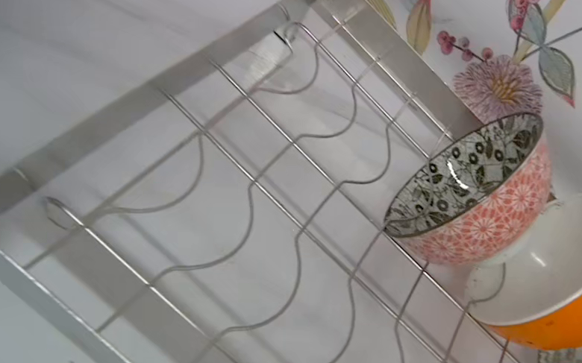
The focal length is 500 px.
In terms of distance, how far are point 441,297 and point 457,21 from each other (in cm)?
23.9

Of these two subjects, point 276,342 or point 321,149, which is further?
point 321,149

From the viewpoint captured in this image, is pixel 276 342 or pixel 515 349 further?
pixel 515 349

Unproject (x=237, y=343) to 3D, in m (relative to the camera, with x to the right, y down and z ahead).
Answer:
(-0.027, 0.085, 0.282)

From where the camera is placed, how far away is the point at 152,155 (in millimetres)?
323

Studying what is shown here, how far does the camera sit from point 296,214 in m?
0.337

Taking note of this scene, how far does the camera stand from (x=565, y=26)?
40.3 cm

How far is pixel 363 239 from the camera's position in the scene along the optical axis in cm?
34.9

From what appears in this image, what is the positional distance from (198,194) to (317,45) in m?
0.162

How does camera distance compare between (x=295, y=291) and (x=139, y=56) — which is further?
(x=139, y=56)

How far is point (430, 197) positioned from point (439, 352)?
4.08 inches

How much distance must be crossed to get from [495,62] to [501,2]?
0.162 ft

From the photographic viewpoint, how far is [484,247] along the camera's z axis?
10.52 inches

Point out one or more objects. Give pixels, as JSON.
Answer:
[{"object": "orange bowl", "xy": [565, 282]}, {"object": "pink-outside floral bowl", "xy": [471, 189]}]

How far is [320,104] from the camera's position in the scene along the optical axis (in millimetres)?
397

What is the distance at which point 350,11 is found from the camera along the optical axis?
38.9 cm

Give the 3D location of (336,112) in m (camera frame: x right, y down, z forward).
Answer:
(0.039, -0.049, 0.400)

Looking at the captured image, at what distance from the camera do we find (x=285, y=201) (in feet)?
1.112
